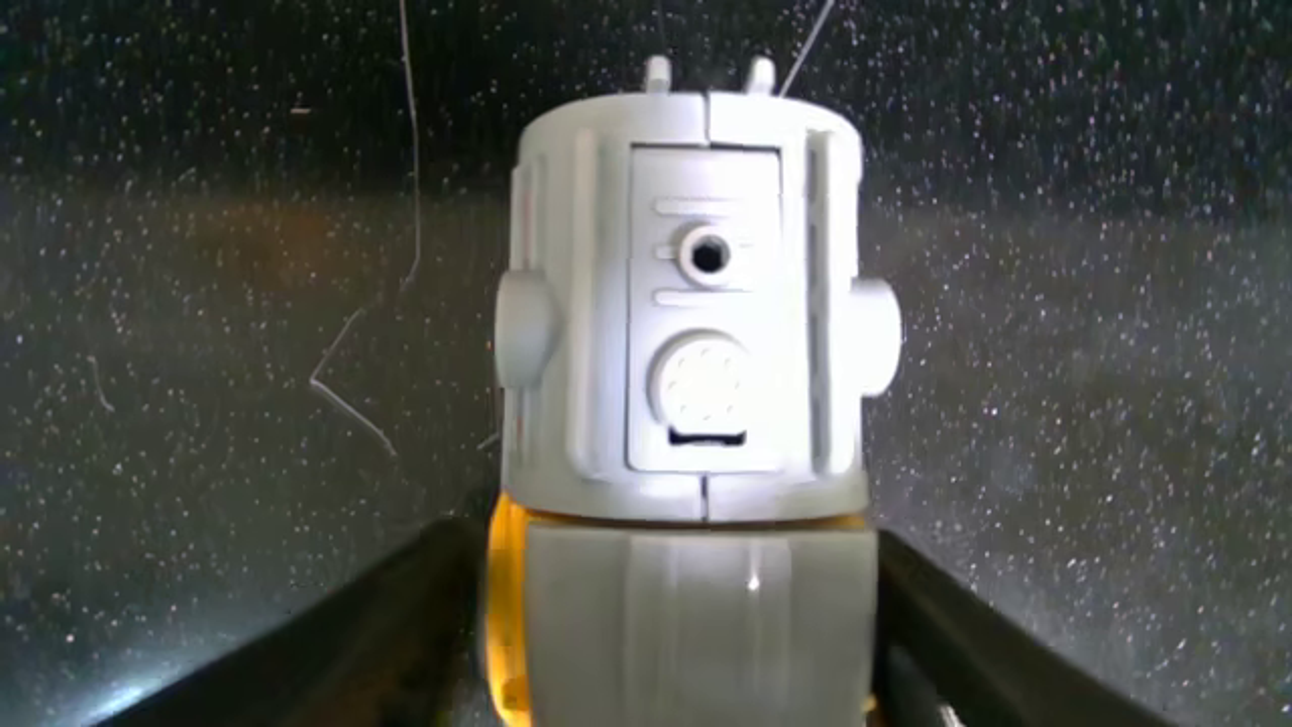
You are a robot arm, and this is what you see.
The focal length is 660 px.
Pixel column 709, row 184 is 6.9 cm above the table.
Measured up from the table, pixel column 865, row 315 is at 6.7 cm.
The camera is 14.1 cm above the table.
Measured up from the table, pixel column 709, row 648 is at 6.8 cm.
